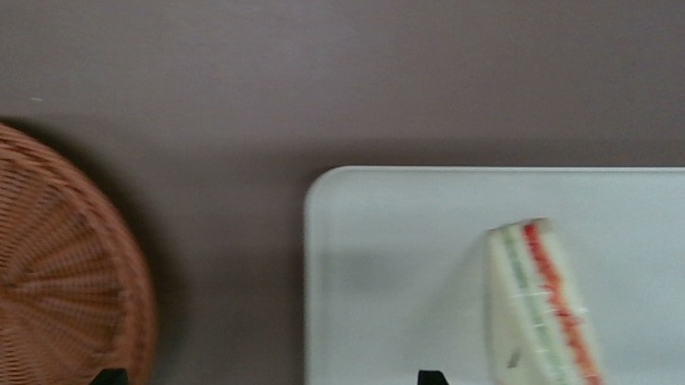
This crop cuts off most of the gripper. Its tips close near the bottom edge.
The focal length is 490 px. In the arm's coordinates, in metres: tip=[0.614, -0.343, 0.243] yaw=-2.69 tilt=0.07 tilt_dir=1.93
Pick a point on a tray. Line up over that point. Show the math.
Tray: at (387, 290)
Going straight down, the gripper lands at: (298, 214)
Gap right in the picture ≈ 0.073 m
Gap up in the picture ≈ -0.067 m
Picture right, in the arm's axes = (cos(yaw), sin(yaw)) = (cos(-2.69), sin(-2.69)) = (-0.900, -0.436)
Picture up, in the arm's axes = (-sin(yaw), cos(yaw)) = (0.436, -0.900)
Move = gap right × picture right + gap up × picture up = 0.073 × (-0.900, -0.436) + (-0.067) × (0.436, -0.900) = (-0.095, 0.028) m
New position = tip + move = (0.614, -0.343) + (-0.095, 0.028) = (0.519, -0.315) m
Distance to move = √((-0.095)² + 0.028²) = 0.099 m
Lined up before the move (within 0.02 m)? 0.099 ≥ 0.02, so no
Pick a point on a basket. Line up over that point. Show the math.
Basket: at (8, 290)
Going straight down, the gripper lands at: (298, 214)
Gap right in the picture ≈ -0.241 m
Gap up in the picture ≈ -0.059 m
Picture right, in the arm's axes = (cos(yaw), sin(yaw)) = (cos(-2.69), sin(-2.69)) = (-0.900, -0.436)
Picture up, in the arm's axes = (-sin(yaw), cos(yaw)) = (0.436, -0.900)
Move = gap right × picture right + gap up × picture up = -0.241 × (-0.900, -0.436) + (-0.059) × (0.436, -0.900) = (0.191, 0.158) m
New position = tip + move = (0.614, -0.343) + (0.191, 0.158) = (0.805, -0.185) m
Distance to move = √(0.191² + 0.158²) = 0.248 m
Lined up before the move (within 0.02 m)? 0.248 ≥ 0.02, so no
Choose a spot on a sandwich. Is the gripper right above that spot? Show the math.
Sandwich: at (543, 318)
Going straight down, the gripper lands at: (298, 214)
Gap right in the picture ≈ 0.179 m
Gap up in the picture ≈ -0.067 m
Picture right, in the arm's axes = (cos(yaw), sin(yaw)) = (cos(-2.69), sin(-2.69)) = (-0.900, -0.436)
Picture up, in the arm's axes = (-sin(yaw), cos(yaw)) = (0.436, -0.900)
Move = gap right × picture right + gap up × picture up = 0.179 × (-0.900, -0.436) + (-0.067) × (0.436, -0.900) = (-0.190, -0.018) m
New position = tip + move = (0.614, -0.343) + (-0.190, -0.018) = (0.424, -0.361) m
Distance to move = √((-0.190)² + (-0.018)²) = 0.191 m
Lined up (within 0.02 m)? 0.191 ≥ 0.02, so no
